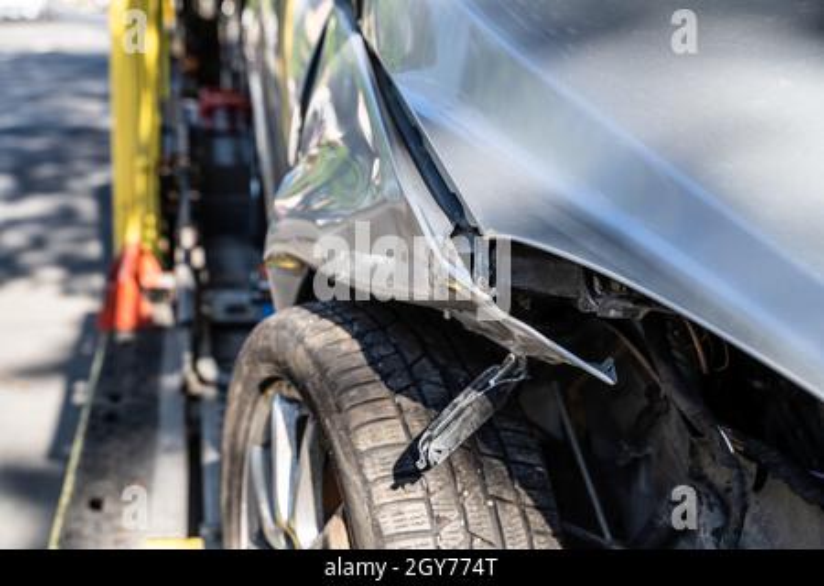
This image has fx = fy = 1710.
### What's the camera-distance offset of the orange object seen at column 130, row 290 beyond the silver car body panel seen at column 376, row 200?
about 1.65 m

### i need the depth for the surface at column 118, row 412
about 3.20 m

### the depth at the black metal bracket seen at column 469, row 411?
about 1.87 m

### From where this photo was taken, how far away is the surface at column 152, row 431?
about 3.15 m

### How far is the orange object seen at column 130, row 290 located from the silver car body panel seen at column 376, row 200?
about 1.75 m

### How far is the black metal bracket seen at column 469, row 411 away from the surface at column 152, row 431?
about 1.40 m

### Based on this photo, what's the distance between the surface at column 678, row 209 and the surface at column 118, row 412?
about 1.78 m

